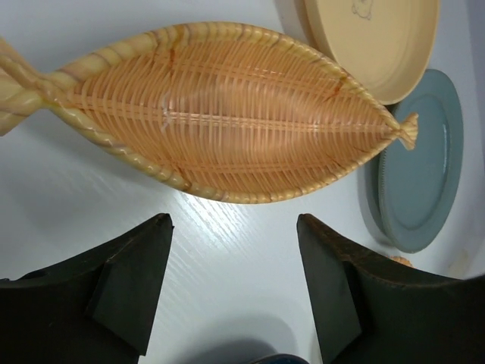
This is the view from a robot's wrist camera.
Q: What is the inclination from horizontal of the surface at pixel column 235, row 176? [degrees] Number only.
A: 41
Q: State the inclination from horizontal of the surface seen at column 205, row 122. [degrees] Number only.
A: 3
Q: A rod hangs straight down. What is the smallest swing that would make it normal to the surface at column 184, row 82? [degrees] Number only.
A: 34
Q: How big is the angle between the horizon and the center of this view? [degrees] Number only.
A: 54
